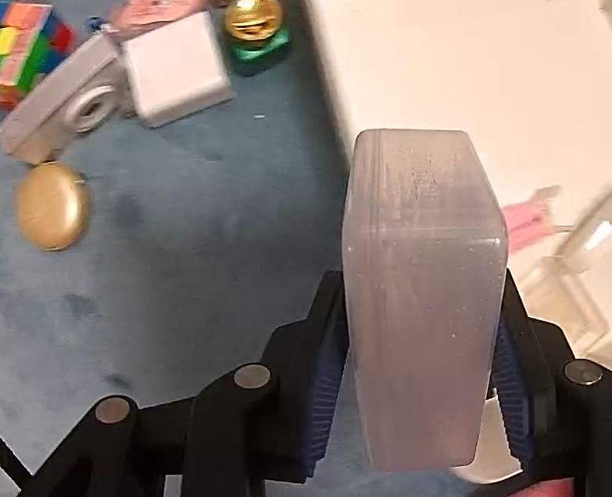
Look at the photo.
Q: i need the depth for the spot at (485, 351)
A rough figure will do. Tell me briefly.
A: 10 cm, roughly.
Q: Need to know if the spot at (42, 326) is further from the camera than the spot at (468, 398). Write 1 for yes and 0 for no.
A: 1
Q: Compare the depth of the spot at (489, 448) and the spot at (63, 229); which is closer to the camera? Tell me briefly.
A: Looks like the spot at (489, 448).
